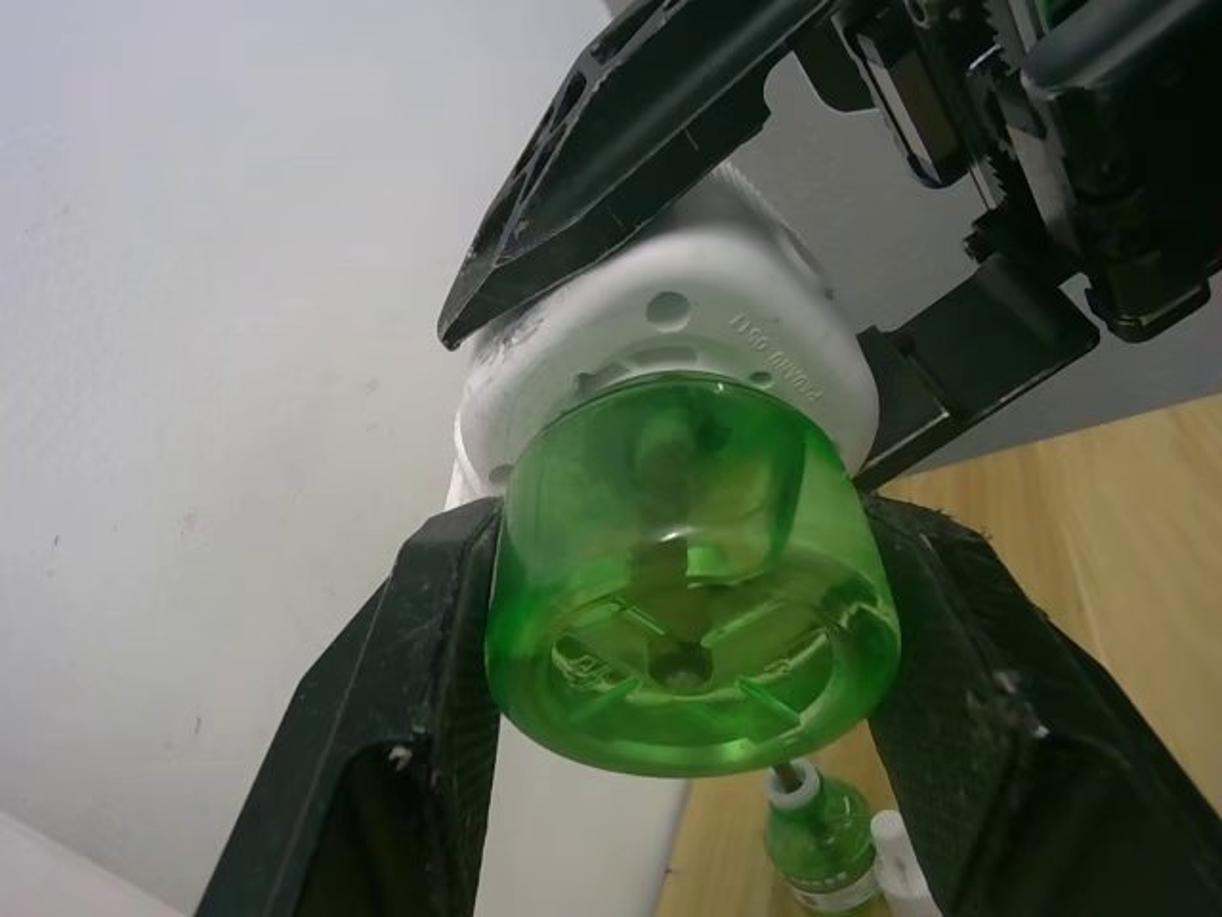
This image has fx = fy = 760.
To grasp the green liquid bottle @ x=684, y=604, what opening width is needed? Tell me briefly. The true width of the green liquid bottle @ x=684, y=604 is 1.5 in.
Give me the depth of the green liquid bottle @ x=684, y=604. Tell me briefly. The distance from the camera to the green liquid bottle @ x=684, y=604 is 2.8 in.
